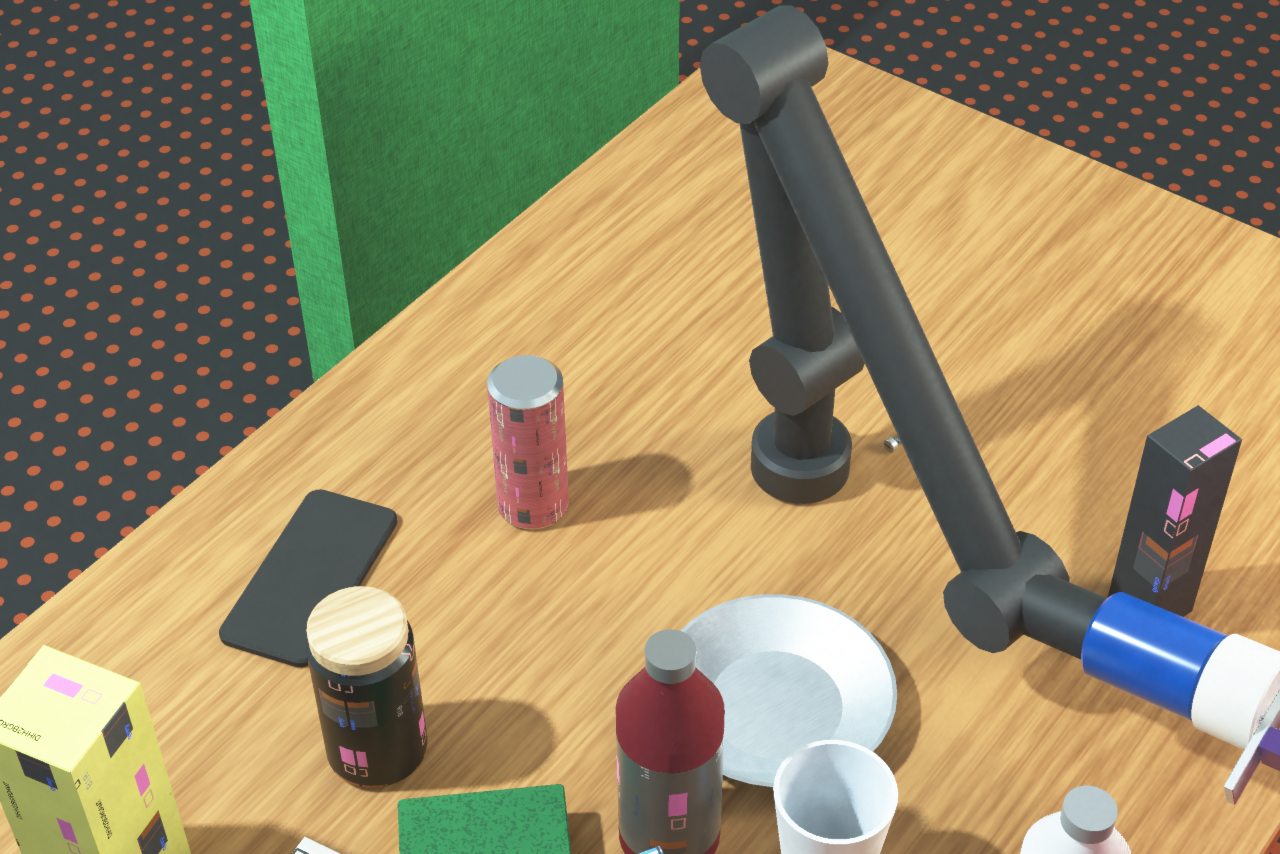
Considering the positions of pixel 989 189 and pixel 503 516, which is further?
pixel 989 189

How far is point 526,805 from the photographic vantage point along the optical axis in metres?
1.318

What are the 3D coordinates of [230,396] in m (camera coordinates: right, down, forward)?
(-0.577, -0.043, 2.924)

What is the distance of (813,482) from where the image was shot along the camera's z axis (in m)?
1.520

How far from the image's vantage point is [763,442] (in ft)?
5.043

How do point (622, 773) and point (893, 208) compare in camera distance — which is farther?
point (893, 208)

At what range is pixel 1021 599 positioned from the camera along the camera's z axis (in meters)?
1.338

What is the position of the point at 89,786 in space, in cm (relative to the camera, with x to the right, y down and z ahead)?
(-31.1, 20.3, 117.2)

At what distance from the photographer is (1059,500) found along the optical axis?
1.542 m

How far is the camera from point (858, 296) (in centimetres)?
133.6

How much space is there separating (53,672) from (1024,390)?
0.786 metres

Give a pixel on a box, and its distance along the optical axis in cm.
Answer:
(1175, 511), 135.3 cm

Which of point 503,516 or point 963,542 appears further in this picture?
point 503,516

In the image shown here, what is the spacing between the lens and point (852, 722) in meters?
1.393

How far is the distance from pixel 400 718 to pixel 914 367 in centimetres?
39.9

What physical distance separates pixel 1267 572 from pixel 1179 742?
17.3 cm

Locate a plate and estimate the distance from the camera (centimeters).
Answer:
(791, 679), 142.4 centimeters

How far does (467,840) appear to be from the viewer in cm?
130.0

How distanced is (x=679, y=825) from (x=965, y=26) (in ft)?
8.169
